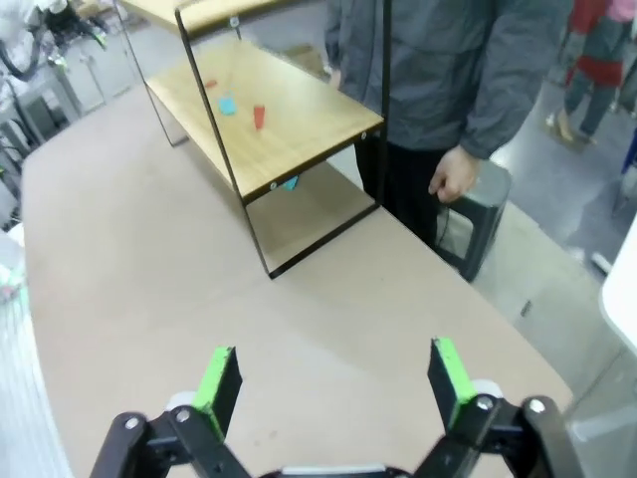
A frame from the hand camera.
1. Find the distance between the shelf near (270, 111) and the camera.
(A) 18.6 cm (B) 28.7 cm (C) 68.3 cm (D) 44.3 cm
D
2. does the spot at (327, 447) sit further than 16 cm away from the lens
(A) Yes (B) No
A
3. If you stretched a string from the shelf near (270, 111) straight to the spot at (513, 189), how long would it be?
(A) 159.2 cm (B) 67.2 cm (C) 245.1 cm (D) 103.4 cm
A
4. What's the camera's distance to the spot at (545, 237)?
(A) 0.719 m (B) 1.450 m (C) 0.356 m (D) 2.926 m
B
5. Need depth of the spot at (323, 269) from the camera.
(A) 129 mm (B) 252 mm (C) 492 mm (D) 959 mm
C
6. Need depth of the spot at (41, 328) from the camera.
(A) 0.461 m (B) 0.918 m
A
